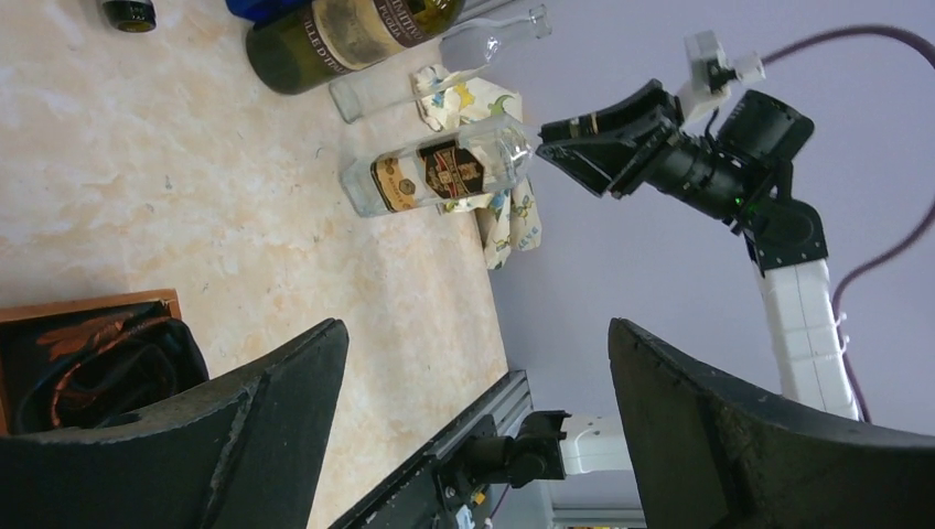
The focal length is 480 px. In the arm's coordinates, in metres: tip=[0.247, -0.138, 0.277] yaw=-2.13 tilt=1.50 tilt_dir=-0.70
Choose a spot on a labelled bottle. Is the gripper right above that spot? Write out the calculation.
Labelled bottle: at (465, 162)
Spot straight below the gripper: (42, 417)
Gap right in the picture ≈ 0.193 m
Gap up in the picture ≈ 0.278 m
Picture right, in the arm's axes = (cos(yaw), sin(yaw)) = (cos(-2.13), sin(-2.13)) = (-0.531, -0.848)
Picture up, in the arm's axes = (-sin(yaw), cos(yaw)) = (0.848, -0.531)
Move = gap right × picture right + gap up × picture up = 0.193 × (-0.531, -0.848) + 0.278 × (0.848, -0.531) = (0.133, -0.311) m
Target = tip + move = (0.247, -0.138) + (0.133, -0.311) = (0.380, -0.449) m
Length of the move = √(0.133² + (-0.311)²) = 0.338 m
Lined up (within 0.02 m)? 0.338 ≥ 0.02, so no
